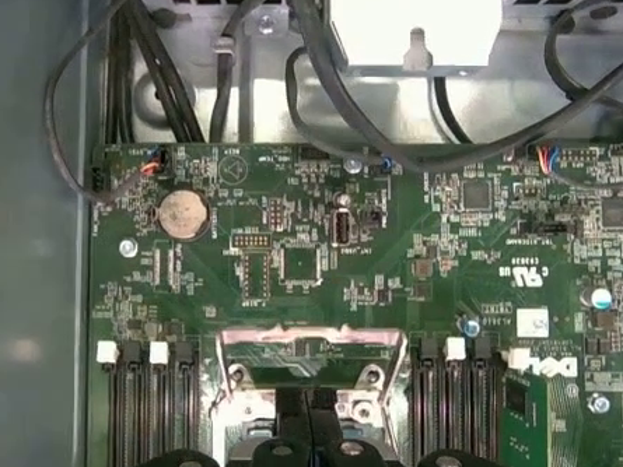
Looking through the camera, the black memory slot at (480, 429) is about 22 centimetres away.
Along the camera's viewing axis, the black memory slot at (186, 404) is 23 centimetres out.
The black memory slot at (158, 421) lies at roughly 23 centimetres from the camera.
